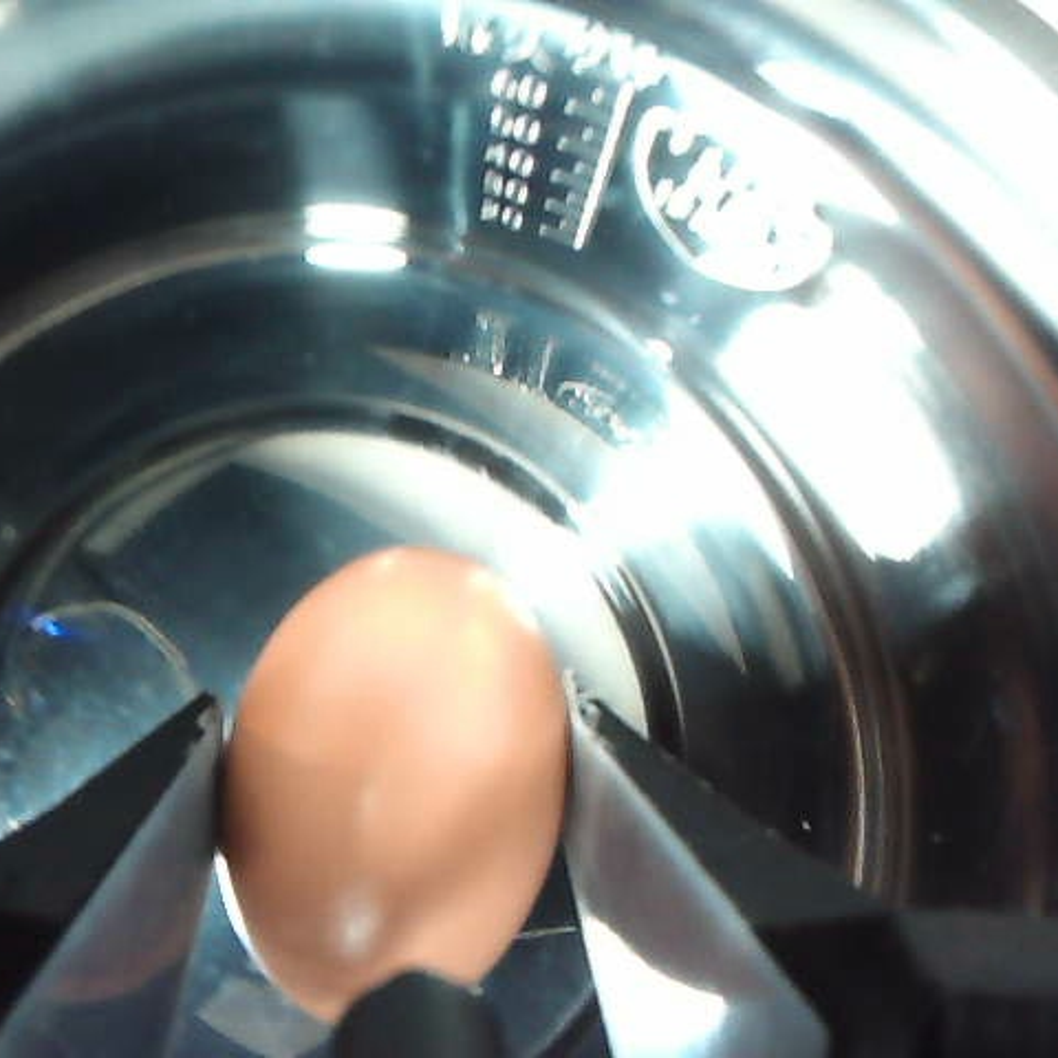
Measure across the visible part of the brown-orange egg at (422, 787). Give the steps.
Actual size: about 4.0 cm
Endpoints: (226, 775), (564, 796)
Size in pixels = sqrt((564 - 226)^2 + (796 - 775)^2) = 339 px
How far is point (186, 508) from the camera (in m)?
0.191
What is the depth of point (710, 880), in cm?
8.6
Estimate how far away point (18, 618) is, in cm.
18.7
